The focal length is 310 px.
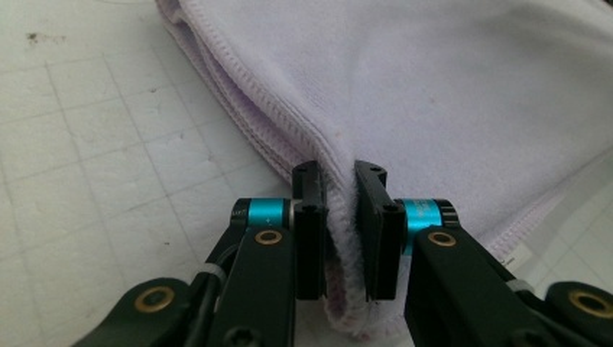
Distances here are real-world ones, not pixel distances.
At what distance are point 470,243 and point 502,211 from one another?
6.7cm

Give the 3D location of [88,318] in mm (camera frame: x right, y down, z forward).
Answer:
(-58, 38, 82)

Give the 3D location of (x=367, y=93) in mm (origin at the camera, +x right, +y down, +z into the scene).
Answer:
(29, -38, 147)

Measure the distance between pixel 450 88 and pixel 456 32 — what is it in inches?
2.29

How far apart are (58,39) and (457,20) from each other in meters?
0.220

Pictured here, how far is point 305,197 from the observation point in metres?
0.077

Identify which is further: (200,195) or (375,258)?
(200,195)

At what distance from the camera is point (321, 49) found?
134 mm

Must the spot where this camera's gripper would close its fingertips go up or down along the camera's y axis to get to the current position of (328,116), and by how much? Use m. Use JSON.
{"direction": "up", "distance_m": 0.026}

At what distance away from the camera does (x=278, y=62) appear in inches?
4.63

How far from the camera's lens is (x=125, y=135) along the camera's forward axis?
0.113 metres

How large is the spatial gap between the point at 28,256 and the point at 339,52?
13.3 cm

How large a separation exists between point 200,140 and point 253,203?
54 millimetres

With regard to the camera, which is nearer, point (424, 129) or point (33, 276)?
point (33, 276)

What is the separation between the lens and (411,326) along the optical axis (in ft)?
0.236

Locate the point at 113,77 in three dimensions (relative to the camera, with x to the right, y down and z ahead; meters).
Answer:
(-0.078, -0.039, 0.126)

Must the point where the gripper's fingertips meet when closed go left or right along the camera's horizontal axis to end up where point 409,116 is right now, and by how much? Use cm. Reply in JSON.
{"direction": "right", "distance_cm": 3.8}

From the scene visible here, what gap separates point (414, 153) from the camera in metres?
0.128

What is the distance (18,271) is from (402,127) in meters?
0.139

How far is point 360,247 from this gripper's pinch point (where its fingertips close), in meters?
0.031

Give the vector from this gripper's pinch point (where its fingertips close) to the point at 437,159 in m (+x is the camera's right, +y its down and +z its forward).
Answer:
(0.045, -0.013, 0.017)

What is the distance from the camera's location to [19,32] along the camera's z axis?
4.94 inches

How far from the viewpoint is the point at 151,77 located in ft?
0.427

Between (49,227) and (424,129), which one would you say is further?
(424,129)

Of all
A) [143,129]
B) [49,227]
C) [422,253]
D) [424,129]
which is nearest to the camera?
[422,253]

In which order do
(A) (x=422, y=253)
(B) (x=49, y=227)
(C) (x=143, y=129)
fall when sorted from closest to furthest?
(A) (x=422, y=253) → (B) (x=49, y=227) → (C) (x=143, y=129)

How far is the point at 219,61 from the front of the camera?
106 millimetres
